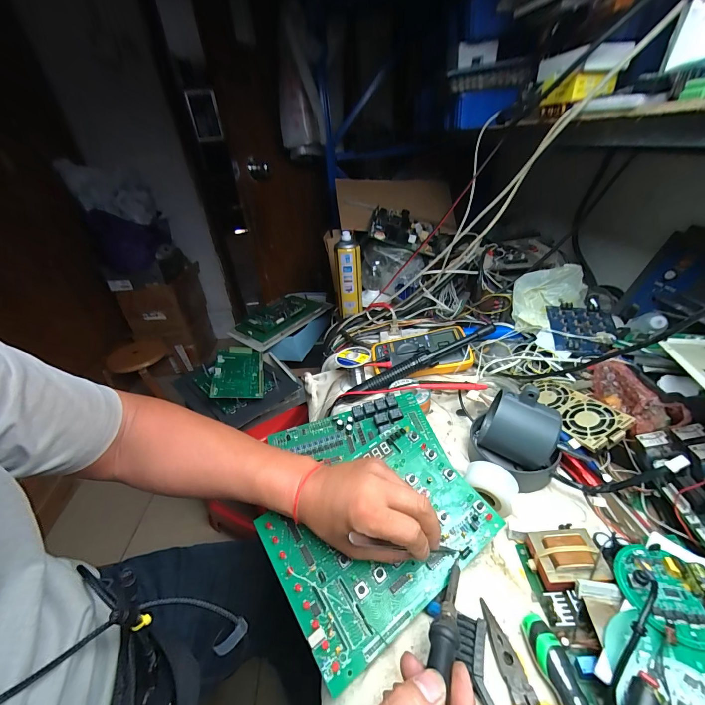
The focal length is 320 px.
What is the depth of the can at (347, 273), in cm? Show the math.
Edges: (345, 229), (351, 315)
Actual size ~ 21.9 cm
Apparent size = sqrt((351 - 345)**2 + (315 - 229)**2) = 86 px
Distance = focal length * actual size / apparent size = 320 * 21.9 / 86 = 81.5 cm
